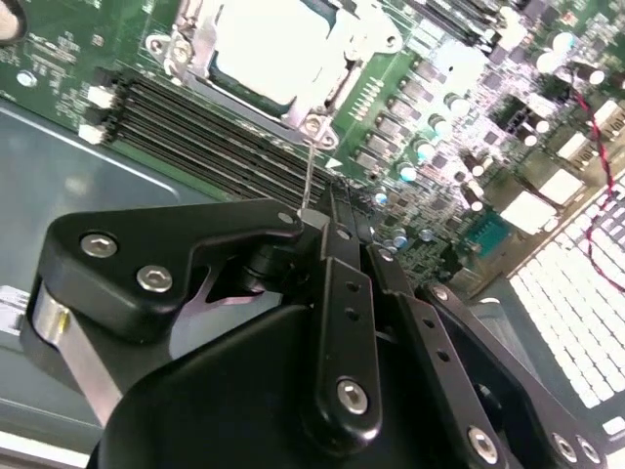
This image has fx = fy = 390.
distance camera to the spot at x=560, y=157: 192 millimeters
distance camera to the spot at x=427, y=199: 223 millimeters
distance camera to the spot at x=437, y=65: 182 millimeters
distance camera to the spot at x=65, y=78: 189 millimeters
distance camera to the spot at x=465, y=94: 190 millimeters
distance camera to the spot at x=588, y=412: 145 millimeters
